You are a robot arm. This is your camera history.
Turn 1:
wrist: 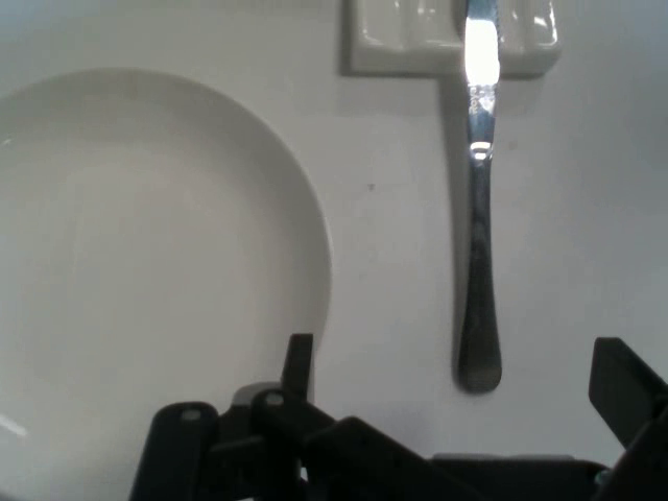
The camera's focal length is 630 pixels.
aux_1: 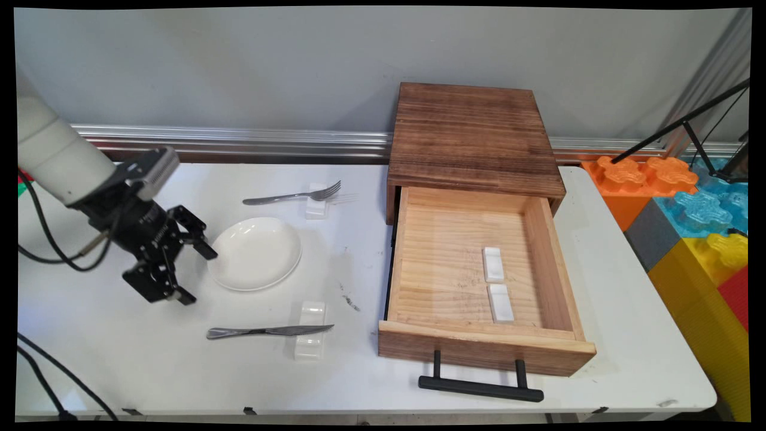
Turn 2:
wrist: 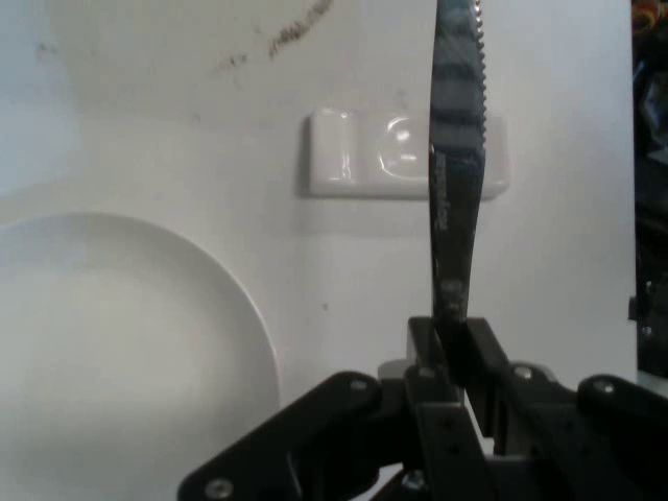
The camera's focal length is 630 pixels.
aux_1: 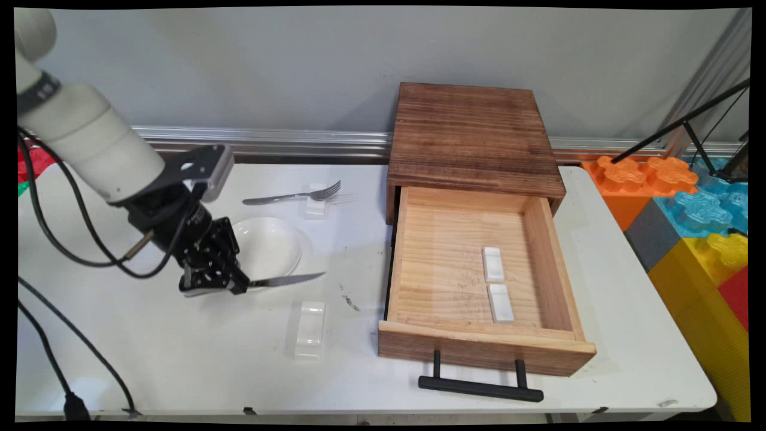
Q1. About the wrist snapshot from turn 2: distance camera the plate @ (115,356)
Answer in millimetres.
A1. 313 mm

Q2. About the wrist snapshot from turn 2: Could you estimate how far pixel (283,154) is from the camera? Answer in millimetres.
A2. 334 mm

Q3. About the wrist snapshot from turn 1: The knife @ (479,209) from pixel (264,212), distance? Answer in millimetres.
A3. 102 mm

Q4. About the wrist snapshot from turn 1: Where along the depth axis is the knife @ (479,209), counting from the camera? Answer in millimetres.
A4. 302 mm

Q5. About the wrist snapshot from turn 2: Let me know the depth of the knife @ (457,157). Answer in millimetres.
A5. 164 mm

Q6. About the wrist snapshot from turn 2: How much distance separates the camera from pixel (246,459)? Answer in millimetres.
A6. 108 mm

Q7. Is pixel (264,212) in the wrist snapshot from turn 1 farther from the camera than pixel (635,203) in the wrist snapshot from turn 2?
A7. nope

